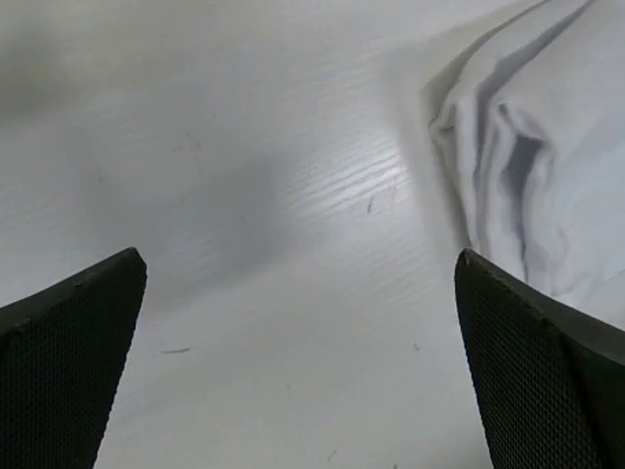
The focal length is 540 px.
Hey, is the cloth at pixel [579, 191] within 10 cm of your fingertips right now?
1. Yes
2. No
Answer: 2.
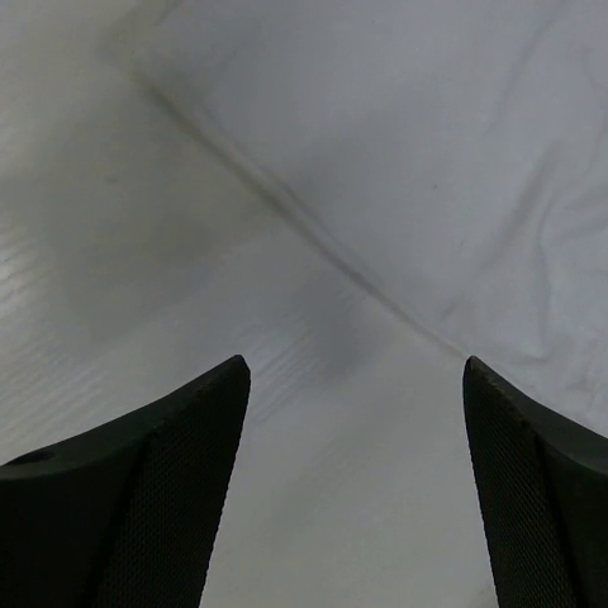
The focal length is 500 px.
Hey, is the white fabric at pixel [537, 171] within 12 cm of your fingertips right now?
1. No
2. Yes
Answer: 1.
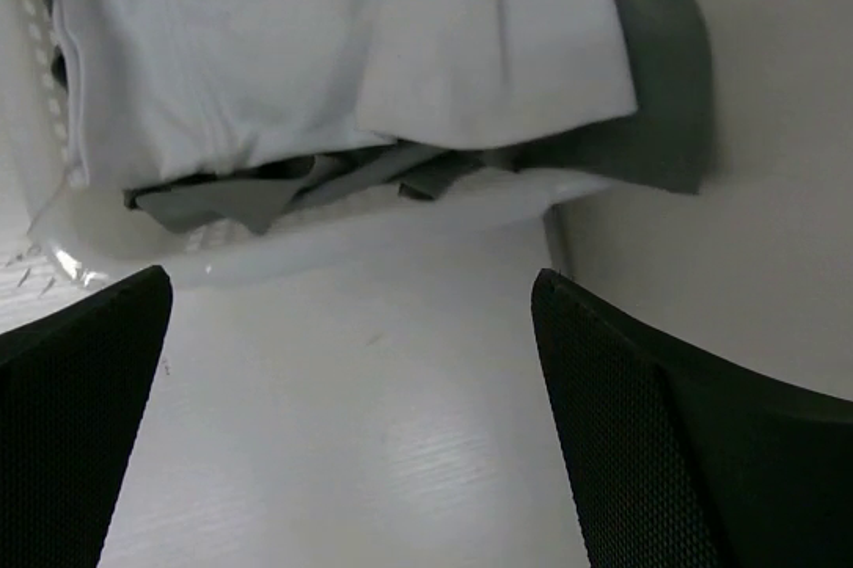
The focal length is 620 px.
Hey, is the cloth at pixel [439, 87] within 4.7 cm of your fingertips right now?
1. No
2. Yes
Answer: 1.
